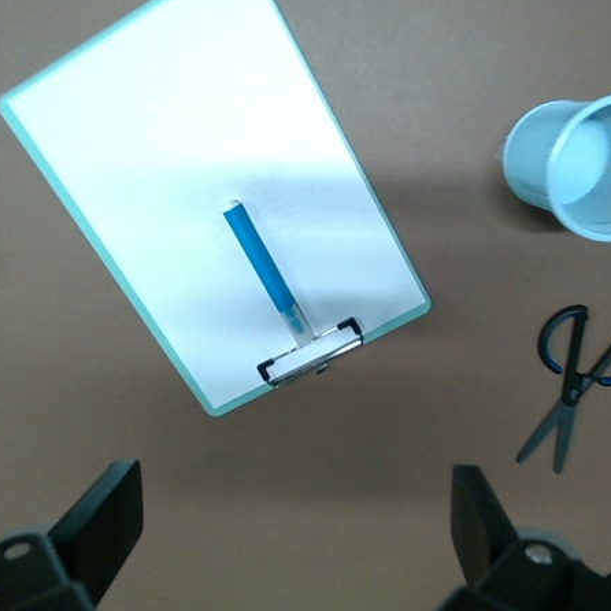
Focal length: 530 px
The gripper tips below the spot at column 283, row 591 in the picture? No.
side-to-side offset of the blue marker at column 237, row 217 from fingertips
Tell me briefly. Roughly 64 mm to the left for the blue marker.
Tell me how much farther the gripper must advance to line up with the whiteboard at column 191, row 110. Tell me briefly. Looks like 263 mm.
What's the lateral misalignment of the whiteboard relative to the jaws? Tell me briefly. Probably 98 mm to the left.
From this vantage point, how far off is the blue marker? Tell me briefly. Depth: 414 mm.
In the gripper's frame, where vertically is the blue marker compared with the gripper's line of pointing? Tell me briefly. Target offset 83 mm up.
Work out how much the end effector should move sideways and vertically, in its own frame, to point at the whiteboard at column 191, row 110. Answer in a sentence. In the tool frame, pointing the fingers straight at the whiteboard at column 191, row 110 calls for a shift of 98 mm to the left and 164 mm up.
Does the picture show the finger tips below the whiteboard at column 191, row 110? Yes.
